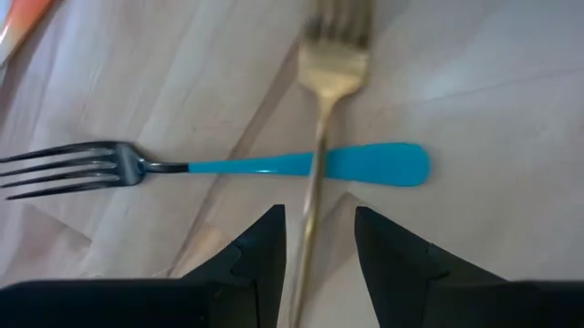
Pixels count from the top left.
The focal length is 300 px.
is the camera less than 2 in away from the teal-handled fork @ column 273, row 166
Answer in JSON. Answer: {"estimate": false}
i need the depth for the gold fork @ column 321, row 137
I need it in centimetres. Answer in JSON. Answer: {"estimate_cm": 11.9}
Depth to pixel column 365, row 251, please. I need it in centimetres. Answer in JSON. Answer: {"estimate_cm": 9.3}
